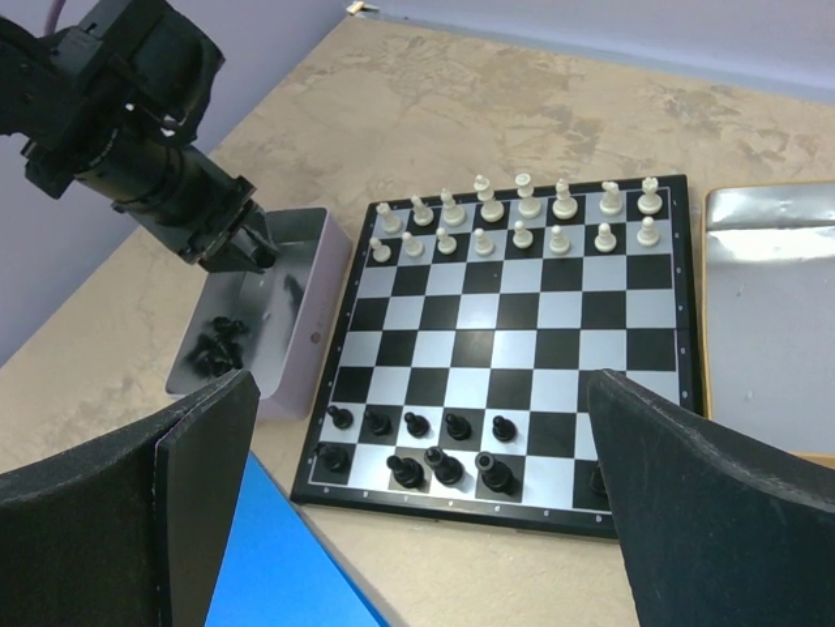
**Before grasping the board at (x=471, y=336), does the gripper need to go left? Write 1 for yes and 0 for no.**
0

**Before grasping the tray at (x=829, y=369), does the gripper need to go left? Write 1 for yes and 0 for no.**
0

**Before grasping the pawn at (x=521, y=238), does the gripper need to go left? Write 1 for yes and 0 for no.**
0

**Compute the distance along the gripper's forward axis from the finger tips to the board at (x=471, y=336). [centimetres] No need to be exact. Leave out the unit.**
18

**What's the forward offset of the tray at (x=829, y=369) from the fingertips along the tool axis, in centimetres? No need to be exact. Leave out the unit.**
12

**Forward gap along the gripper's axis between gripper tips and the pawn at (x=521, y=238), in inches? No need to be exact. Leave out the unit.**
10

